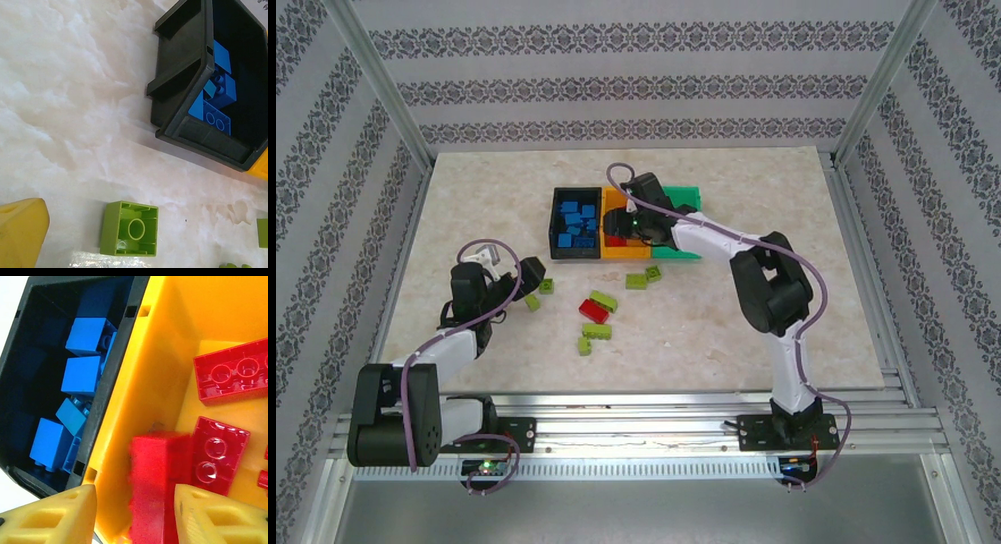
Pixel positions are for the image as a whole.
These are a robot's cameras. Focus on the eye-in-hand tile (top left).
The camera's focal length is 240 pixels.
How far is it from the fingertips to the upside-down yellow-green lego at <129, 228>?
0.068 metres
